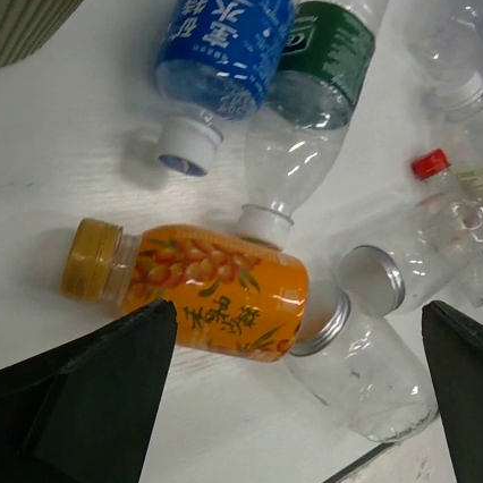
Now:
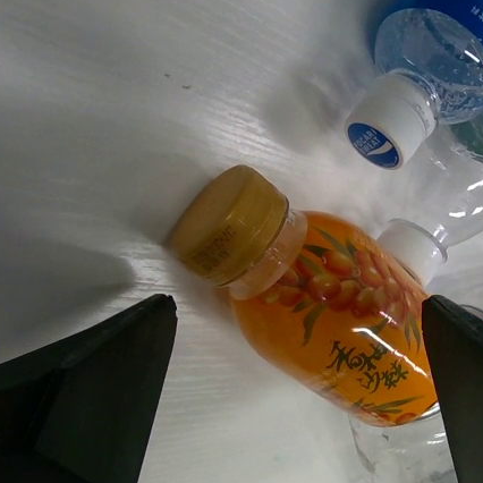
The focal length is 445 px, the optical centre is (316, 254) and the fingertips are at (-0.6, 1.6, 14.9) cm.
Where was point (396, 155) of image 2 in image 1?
[195, 166]
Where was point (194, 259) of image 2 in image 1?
[68, 290]
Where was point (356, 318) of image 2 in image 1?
[192, 286]
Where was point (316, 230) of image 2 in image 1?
[147, 240]
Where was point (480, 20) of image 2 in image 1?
[202, 52]
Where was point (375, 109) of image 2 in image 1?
[165, 141]
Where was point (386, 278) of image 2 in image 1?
[209, 252]
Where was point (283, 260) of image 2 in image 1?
[127, 269]
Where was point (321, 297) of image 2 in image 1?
[159, 282]
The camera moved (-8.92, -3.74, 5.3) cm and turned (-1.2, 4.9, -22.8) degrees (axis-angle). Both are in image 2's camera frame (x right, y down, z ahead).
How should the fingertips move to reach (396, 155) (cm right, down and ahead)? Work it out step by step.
In image 1: (195, 166)
Lens distortion: small
Without the rotation = (195, 166) rotated by (1.2, -4.9, 22.8) degrees = (201, 105)
Parallax in x = 201 - 396 = -195 px
Pixels from centre = 201 - 316 = -115 px
Depth = (focal length × move right - pixels from centre × move ahead) / parallax = (445 × (-8.92) - (-115) × 5.3) / (-195) = (-3969.4 - (-609.5)) / (-195) = -3359.9 / (-195) = 17.2 cm
Right of the camera = (x - centre x) × depth / focal length = (396 - 316) × 17.2 / 445 = 3.1 cm
Down from the camera = (y - centre y) × depth / focal length = (155 - 254) × 17.2 / 445 = -3.8 cm
Offset = (right, down, depth) - fingertips = (3.1, -3.8, 17.2) - (-0.6, 1.6, 14.9) = (3.7, -5.4, 2.3) cm
Between the fingers? no
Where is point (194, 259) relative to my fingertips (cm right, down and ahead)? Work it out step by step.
In image 1: (68, 290)
Lens distortion: small
Without the rotation = (68, 290) rotated by (1.2, -4.9, 22.8) degrees = (24, 171)
Parallax in x = 24 - 194 = -170 px
Pixels from centre = 24 - 316 = -292 px
Depth = (focal length × move right - pixels from centre × move ahead) / parallax = (445 × (-8.92) - (-292) × 5.3) / (-170) = (-3969.4 - (-1547.6)) / (-170) = -2421.8 / (-170) = 14.2 cm
Right of the camera = (x - centre x) × depth / focal length = (194 - 316) × 14.2 / 445 = -3.9 cm
Down from the camera = (y - centre y) × depth / focal length = (259 - 254) × 14.2 / 445 = 0.2 cm
Offset = (right, down, depth) - fingertips = (-3.9, 0.2, 14.2) - (-0.6, 1.6, 14.9) = (-3.3, -1.4, -0.7) cm
Between the fingers? maybe
